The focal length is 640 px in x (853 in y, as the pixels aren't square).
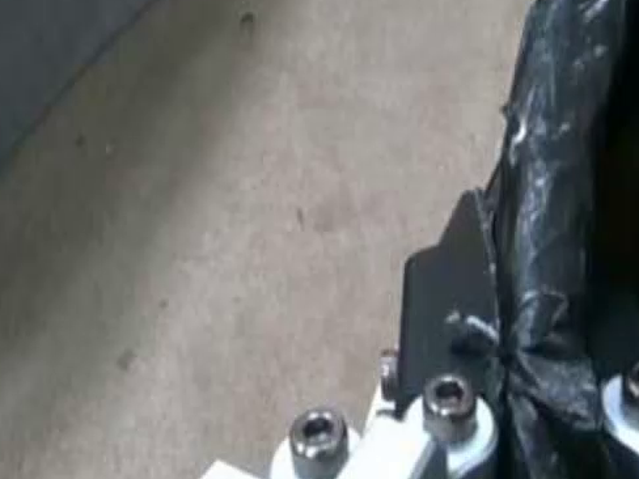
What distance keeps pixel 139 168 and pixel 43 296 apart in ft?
0.430

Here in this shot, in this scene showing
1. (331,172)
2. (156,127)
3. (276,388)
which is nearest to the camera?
(276,388)

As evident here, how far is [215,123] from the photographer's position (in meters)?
0.692

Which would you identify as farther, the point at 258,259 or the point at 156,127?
the point at 156,127

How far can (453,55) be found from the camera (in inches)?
25.55

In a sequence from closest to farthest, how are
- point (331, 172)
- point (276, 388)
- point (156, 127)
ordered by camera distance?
1. point (276, 388)
2. point (331, 172)
3. point (156, 127)

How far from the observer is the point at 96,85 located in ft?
2.553

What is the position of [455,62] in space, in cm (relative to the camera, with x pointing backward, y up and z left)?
(-64.3, 13.8, -14.1)

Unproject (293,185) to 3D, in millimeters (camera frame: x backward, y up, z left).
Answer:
(-617, 39, 22)

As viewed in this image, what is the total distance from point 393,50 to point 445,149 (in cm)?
12.8

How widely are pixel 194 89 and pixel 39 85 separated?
17.3 centimetres

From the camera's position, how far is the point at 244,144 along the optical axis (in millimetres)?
665

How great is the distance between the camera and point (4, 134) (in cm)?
73.6

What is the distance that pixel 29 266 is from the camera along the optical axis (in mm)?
663

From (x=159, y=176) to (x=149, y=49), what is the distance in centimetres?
17.1

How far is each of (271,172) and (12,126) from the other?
0.306m

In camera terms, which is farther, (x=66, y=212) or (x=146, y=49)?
(x=146, y=49)

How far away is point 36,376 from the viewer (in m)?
0.587

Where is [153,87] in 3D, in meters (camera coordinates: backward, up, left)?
(-0.751, 0.130, 0.183)

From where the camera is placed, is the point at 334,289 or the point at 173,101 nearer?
the point at 334,289

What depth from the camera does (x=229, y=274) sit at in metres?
0.584

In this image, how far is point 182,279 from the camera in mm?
597
